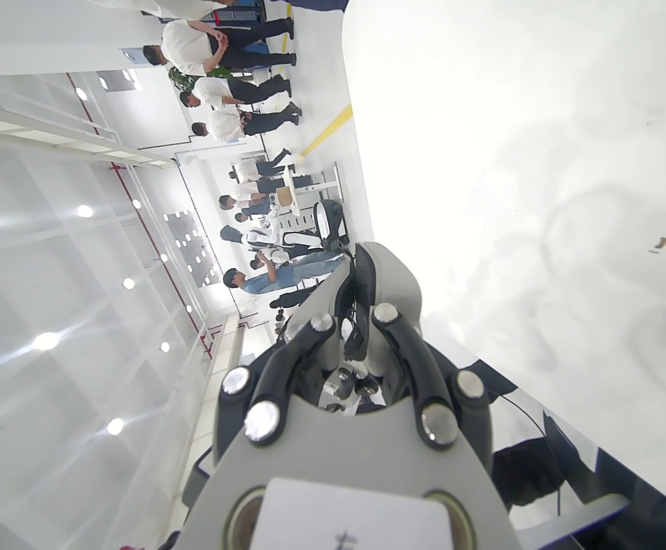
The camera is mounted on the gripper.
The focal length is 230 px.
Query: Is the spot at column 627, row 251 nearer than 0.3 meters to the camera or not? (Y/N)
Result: Y
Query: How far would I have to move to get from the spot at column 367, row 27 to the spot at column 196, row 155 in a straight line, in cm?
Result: 665.0
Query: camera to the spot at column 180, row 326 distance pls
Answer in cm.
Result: 516.7
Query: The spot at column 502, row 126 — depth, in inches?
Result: 8.8
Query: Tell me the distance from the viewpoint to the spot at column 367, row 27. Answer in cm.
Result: 38.2
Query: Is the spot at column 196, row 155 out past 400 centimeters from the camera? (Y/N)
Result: Y
